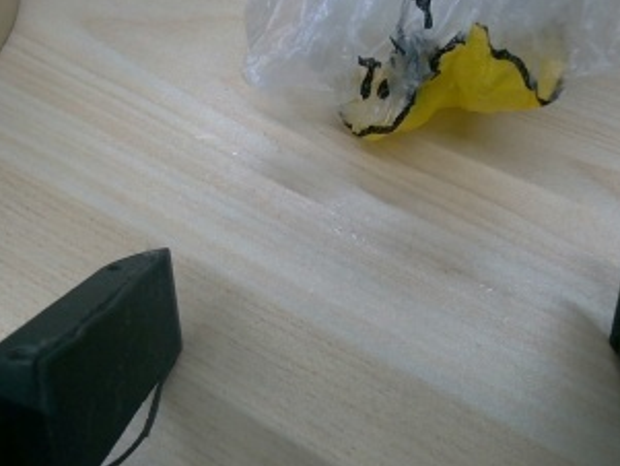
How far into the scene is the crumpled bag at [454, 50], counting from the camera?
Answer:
8.9 centimeters
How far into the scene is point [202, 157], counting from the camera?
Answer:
12.4 centimeters
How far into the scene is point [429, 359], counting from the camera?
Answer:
9.4 centimeters
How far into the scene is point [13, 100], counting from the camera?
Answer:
14.0 centimeters
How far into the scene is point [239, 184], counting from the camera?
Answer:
11.9 centimeters
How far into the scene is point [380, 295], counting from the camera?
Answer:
10.1 centimeters
